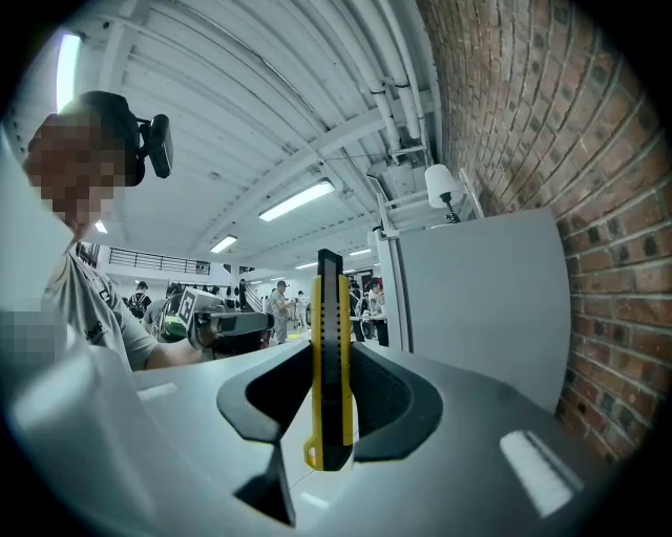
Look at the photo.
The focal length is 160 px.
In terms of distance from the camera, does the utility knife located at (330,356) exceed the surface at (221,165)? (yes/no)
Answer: No.
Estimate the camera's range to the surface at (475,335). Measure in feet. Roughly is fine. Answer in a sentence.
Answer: The estimated depth of the surface at (475,335) from the camera is 1 foot.
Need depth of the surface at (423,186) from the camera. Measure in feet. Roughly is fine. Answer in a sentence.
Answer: From the viewpoint of this photo, the surface at (423,186) is 6 feet away.
